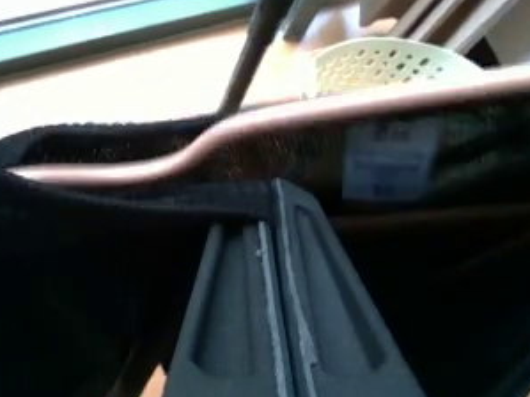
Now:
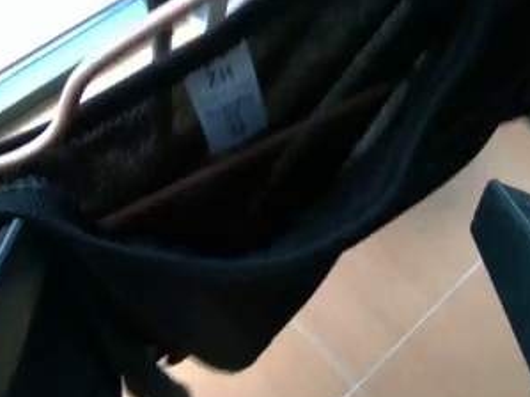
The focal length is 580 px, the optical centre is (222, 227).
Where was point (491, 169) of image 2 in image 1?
hidden
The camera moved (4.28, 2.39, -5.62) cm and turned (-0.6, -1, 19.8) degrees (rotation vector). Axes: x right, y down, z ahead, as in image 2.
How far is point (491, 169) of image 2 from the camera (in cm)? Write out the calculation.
Match in image 1: hidden, so can't triangulate
Estimated depth ≈ 138.9 cm
